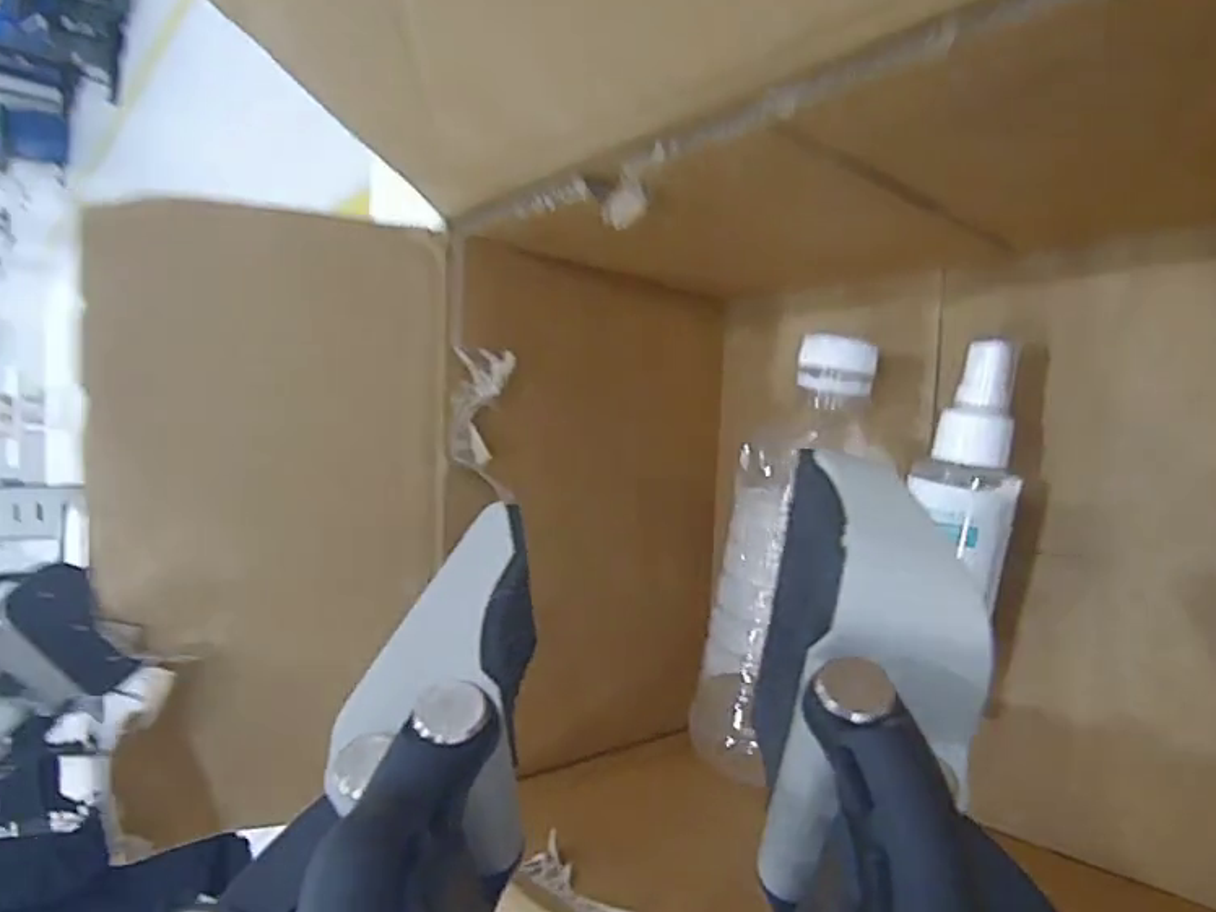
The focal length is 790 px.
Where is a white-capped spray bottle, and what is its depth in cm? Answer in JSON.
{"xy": [966, 483], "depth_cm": 27.6}
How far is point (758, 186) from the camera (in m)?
0.233
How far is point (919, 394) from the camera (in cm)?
31.3
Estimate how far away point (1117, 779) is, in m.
0.265
